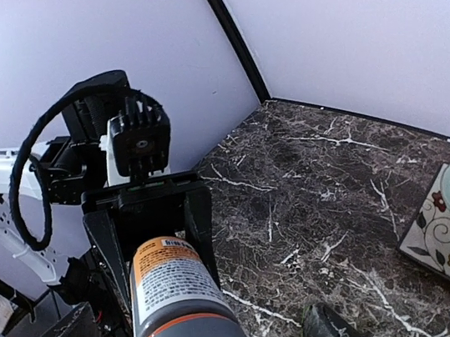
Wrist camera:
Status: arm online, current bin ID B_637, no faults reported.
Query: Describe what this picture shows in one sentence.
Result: A black robot gripper is by a grey cylindrical container with an orange and white label, above a dark marbled surface with pale walls behind it and part of a flower-patterned item at the right edge.
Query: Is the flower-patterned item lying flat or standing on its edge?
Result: It is lying flat on the dark marbled surface.
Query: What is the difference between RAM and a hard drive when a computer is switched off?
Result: RAM normally loses its contents when the power goes off, while a hard drive keeps its data.
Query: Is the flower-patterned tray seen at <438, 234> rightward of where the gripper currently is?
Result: Yes.
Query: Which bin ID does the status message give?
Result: The bin ID is B_637.
